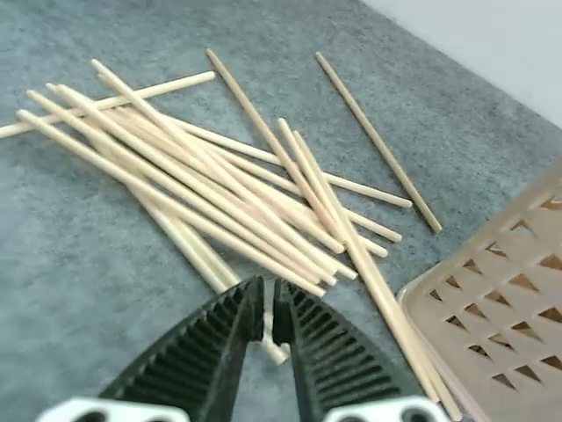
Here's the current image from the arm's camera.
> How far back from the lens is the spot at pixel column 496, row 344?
19.1 cm
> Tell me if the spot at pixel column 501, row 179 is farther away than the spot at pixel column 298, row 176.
Yep
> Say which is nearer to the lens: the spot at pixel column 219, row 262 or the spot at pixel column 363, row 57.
The spot at pixel column 219, row 262
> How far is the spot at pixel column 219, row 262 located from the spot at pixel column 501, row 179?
25.0 cm
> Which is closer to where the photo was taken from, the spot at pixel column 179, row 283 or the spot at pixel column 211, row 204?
The spot at pixel column 179, row 283
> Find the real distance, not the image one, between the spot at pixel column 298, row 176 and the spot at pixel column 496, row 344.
14.5 cm
